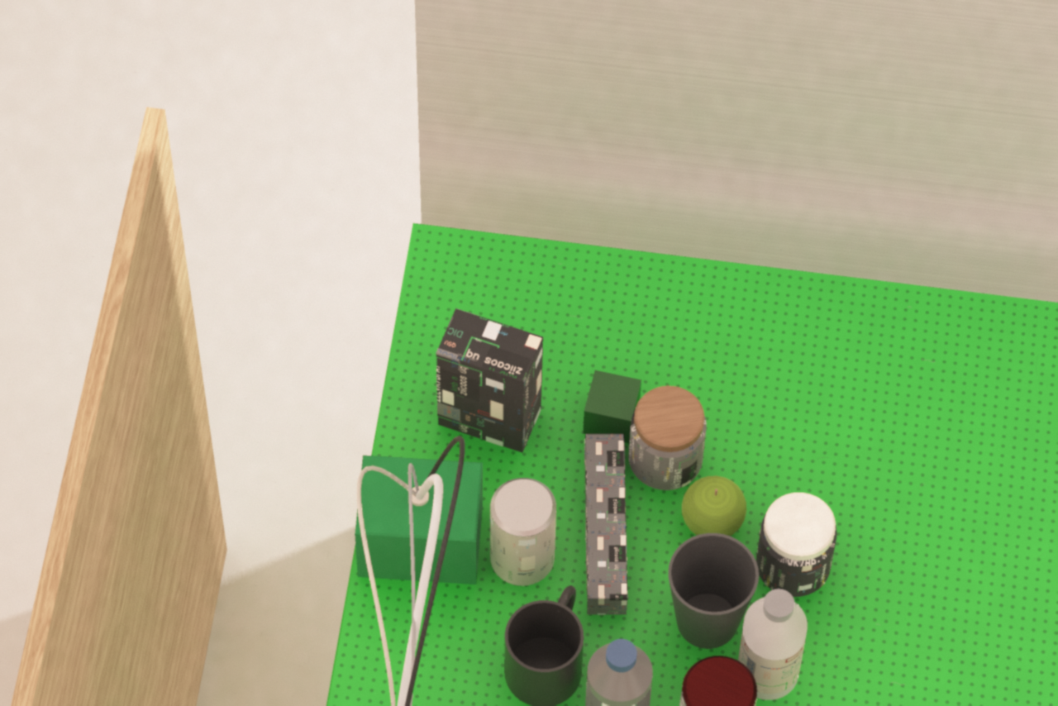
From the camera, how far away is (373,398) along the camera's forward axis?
4831 mm

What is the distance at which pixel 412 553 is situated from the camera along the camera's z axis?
343.1 cm

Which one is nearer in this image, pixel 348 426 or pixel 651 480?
pixel 651 480

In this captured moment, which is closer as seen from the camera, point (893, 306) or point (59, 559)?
point (59, 559)

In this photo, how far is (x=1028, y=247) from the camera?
399.0 centimetres

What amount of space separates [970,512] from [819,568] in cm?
20.0

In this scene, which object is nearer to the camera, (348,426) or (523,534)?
(523,534)

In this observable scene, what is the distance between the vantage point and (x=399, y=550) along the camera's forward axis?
11.950 ft

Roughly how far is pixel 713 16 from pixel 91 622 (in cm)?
89.7

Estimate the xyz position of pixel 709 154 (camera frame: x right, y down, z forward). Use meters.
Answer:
(0.196, -0.216, 3.914)

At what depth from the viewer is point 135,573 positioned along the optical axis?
13.106 feet

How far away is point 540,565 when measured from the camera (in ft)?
12.04

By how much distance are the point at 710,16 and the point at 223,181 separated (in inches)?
56.96

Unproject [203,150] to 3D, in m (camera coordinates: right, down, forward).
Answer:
(-0.453, -0.281, 5.021)

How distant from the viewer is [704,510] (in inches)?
144.97

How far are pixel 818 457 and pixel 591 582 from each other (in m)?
0.29

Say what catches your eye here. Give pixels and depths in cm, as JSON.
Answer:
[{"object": "cup", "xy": [712, 588], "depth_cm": 368.5}, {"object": "can", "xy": [522, 531], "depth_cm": 359.6}]

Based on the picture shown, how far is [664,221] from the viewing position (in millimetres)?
4047
